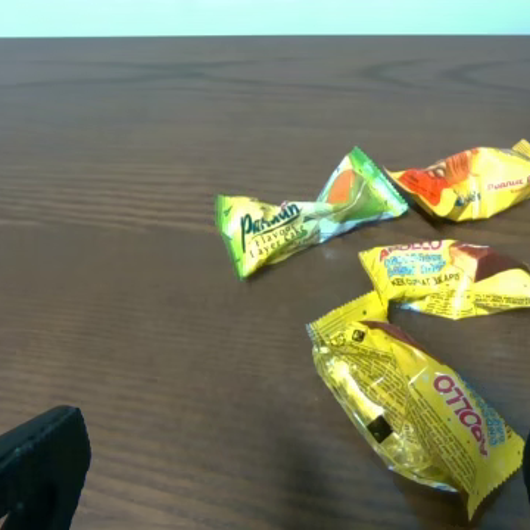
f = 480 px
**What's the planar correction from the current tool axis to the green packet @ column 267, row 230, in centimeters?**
2.1 centimeters left, 3.7 centimeters down

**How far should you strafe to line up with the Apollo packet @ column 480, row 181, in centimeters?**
11.7 centimeters right

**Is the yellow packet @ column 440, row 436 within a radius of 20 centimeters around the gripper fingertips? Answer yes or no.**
yes

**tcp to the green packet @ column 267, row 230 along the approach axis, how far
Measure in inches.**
8.0 inches

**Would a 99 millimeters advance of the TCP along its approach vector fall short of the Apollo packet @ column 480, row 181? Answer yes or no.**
yes

